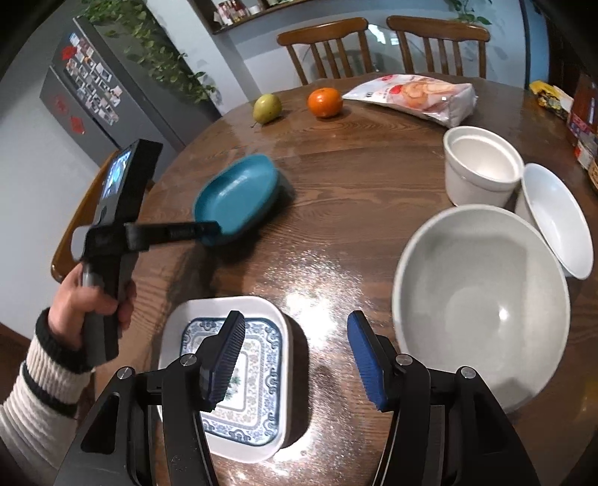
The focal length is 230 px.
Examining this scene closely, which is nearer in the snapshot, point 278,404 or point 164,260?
point 278,404

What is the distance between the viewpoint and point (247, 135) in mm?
417

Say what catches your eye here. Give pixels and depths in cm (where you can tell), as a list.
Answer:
- white rectangular dish [232,374]
- small white bowl [557,221]
- large matte grey bowl [482,299]: 14.6 cm
- white deep pot [482,165]: 16.9 cm

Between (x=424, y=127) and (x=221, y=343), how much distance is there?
362 mm

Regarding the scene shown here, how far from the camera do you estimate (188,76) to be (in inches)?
35.75

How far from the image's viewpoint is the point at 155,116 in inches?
33.67

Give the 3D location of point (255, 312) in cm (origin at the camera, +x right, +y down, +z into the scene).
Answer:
(-3.7, 5.0, 19.9)

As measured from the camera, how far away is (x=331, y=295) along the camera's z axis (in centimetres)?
20.0

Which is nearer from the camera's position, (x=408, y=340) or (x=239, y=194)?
(x=408, y=340)

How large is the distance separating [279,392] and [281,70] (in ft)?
4.973

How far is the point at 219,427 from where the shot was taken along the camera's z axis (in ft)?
0.523

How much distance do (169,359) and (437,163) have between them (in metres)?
0.380

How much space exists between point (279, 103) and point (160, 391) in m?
0.475

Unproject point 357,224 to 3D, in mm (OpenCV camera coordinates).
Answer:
(61, -31, 226)

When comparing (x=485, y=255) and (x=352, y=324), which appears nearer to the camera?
(x=352, y=324)

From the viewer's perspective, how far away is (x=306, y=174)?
11.42 inches

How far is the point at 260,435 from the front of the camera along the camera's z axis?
0.485ft

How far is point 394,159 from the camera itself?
252 millimetres
